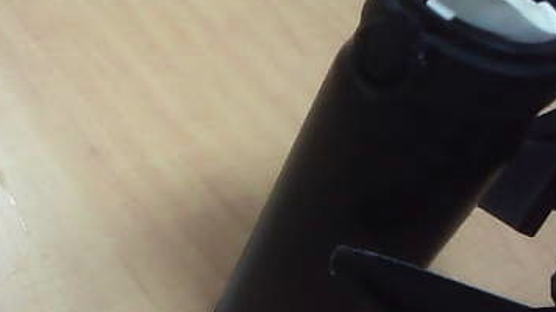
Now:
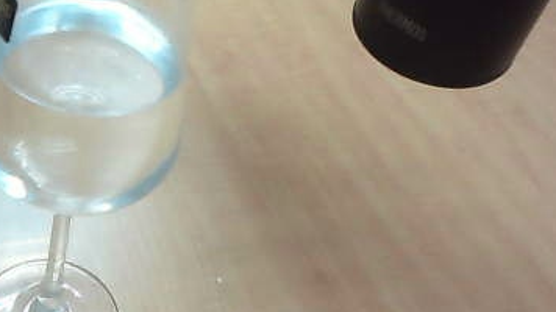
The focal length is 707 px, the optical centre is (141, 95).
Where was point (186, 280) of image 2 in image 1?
out of view
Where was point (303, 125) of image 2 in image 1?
[81, 22]
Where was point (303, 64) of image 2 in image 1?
out of view
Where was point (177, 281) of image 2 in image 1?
out of view
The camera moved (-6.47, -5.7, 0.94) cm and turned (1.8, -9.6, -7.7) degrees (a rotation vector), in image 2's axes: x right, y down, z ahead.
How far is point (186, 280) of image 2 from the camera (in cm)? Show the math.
In image 1: out of view, so can't triangulate
Estimated depth ≈ 38.5 cm
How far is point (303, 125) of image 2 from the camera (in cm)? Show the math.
In image 1: (81, 22)
Lens distortion: small
With the camera's turn undone = (81, 22) rotated by (-1.8, 9.6, 7.7) degrees = (208, 45)
Shift in x = 208 − 303 = -95 px
Pixels from centre = 208 − 141 = 67 px
Depth = (focal length × move right − pixels from centre × move ahead) ÷ shift = (707 × (-6.47) − 67 × 0.94) ÷ (-95) = (-4574.29 − 62.98) ÷ (-95) = -4637.27 ÷ (-95) = 48.8 cm
